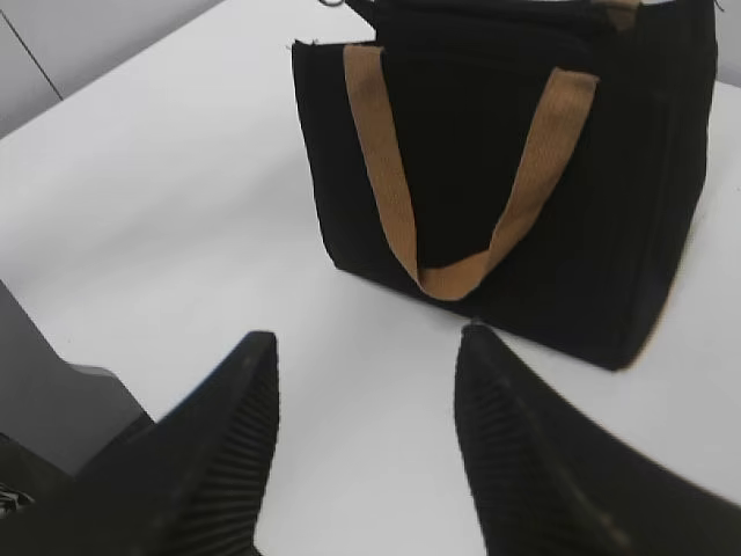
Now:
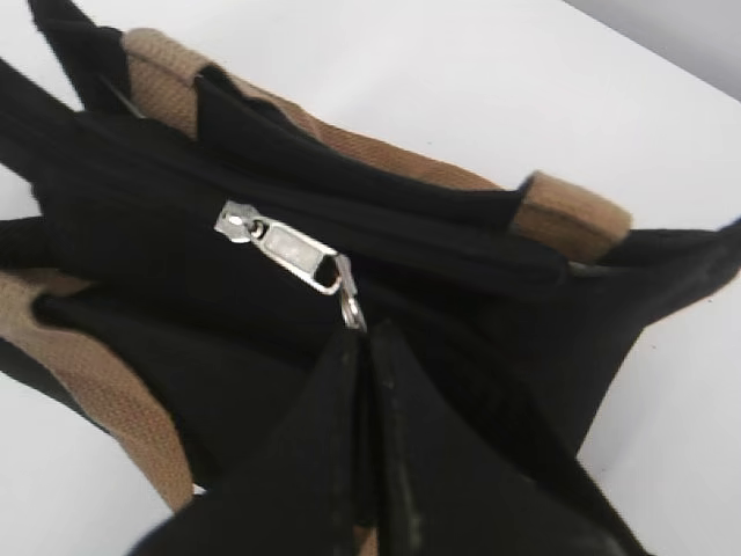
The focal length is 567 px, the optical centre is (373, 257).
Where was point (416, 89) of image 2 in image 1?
hidden
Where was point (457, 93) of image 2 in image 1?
hidden
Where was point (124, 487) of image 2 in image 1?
[353, 316]
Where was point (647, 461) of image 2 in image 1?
[724, 269]
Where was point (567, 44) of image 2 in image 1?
hidden
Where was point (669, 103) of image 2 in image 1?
hidden
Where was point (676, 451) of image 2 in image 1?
out of view
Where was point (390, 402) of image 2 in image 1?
on the gripper
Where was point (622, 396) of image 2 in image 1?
[698, 237]
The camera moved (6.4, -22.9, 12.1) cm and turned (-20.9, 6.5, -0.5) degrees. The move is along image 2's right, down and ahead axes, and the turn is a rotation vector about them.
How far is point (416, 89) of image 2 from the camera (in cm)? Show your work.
Match in image 1: hidden, so can't triangulate
Depth by eye ≈ 35.2 cm
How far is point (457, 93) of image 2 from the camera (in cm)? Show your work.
Match in image 1: hidden, so can't triangulate
Depth by eye ≈ 34.7 cm
